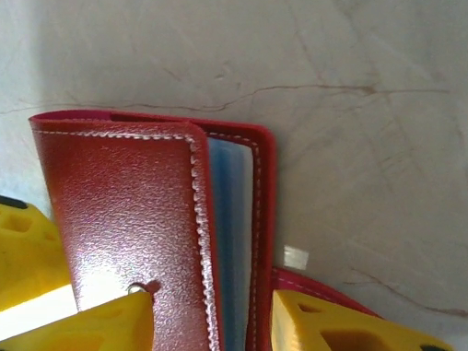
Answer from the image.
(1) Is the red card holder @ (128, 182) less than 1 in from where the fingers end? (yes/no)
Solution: No
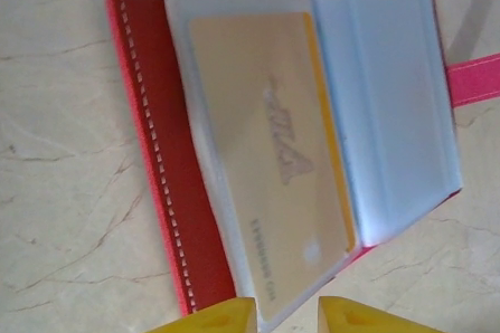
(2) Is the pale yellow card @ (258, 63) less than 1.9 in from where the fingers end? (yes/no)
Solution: No
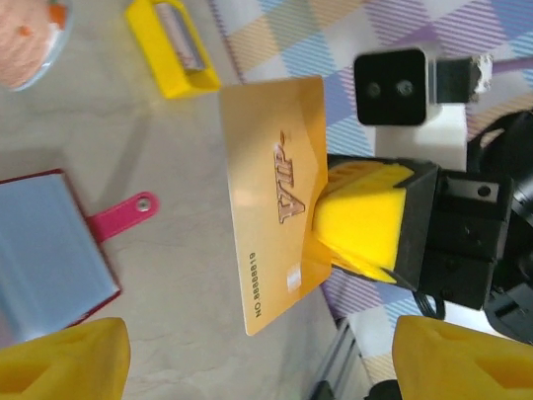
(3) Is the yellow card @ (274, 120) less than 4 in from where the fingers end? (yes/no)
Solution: Yes
